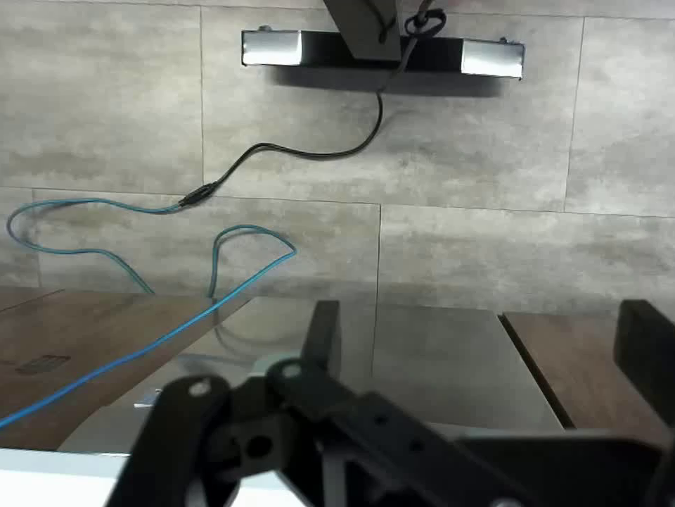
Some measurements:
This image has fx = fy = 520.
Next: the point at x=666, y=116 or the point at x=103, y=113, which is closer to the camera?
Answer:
The point at x=666, y=116.
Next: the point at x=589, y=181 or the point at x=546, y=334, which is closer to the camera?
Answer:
The point at x=546, y=334.
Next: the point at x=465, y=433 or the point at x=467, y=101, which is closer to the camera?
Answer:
The point at x=465, y=433.
